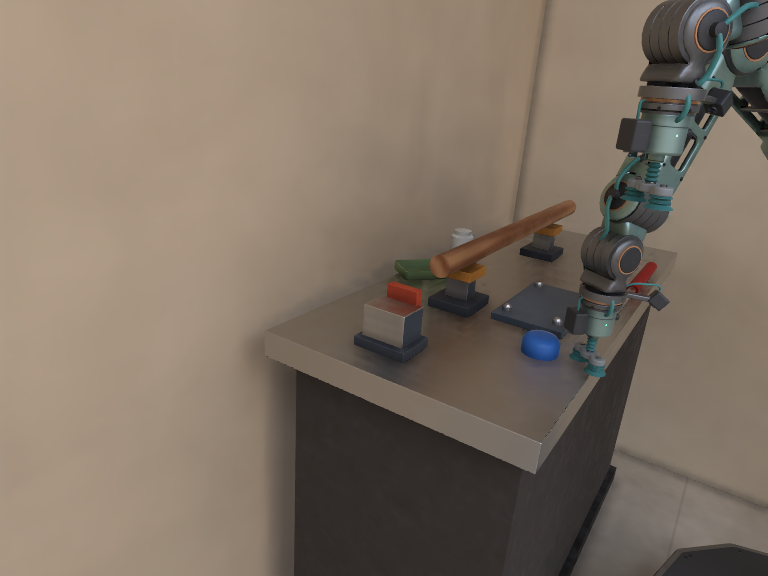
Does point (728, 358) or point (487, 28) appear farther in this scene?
point (728, 358)

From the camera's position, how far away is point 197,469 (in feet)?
3.353

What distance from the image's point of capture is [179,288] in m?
0.885

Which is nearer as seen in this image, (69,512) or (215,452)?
(69,512)

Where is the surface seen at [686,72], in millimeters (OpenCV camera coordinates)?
(322, -229, 585)

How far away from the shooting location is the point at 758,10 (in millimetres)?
581

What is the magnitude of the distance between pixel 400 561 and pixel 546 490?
0.291 meters

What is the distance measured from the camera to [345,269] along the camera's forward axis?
1.253m

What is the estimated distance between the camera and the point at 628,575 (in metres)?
1.529

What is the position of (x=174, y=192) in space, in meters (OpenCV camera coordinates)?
(-0.318, -0.145, 0.833)

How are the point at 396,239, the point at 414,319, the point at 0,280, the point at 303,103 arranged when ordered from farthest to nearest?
1. the point at 396,239
2. the point at 303,103
3. the point at 414,319
4. the point at 0,280

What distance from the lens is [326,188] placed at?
3.693 ft

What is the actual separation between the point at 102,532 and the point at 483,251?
836 mm

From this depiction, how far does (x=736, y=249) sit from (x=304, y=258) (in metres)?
1.367

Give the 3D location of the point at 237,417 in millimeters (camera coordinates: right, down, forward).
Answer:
(-287, 254, 1077)

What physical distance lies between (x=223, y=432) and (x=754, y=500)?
1790 mm

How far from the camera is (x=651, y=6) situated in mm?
1650

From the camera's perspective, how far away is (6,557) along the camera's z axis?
75.9 cm

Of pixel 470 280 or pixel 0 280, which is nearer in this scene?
pixel 0 280

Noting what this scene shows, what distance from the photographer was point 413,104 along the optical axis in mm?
1313

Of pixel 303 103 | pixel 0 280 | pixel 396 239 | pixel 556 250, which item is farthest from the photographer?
pixel 556 250

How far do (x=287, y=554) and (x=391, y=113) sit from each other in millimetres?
1089

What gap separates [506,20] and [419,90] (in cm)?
50.3
